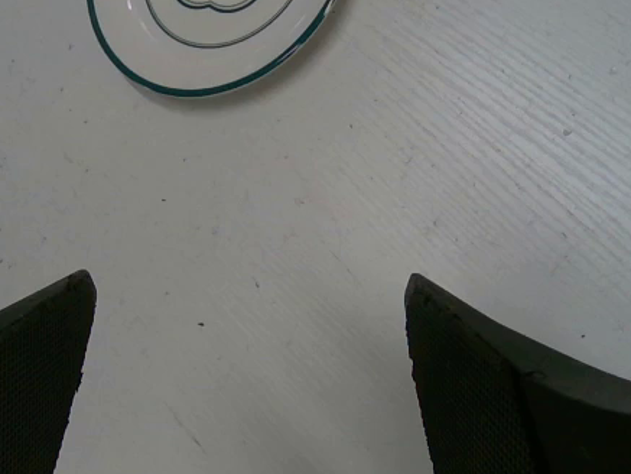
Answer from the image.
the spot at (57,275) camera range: 36.4 cm.
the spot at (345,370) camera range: 29.9 cm.
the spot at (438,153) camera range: 29.3 cm.
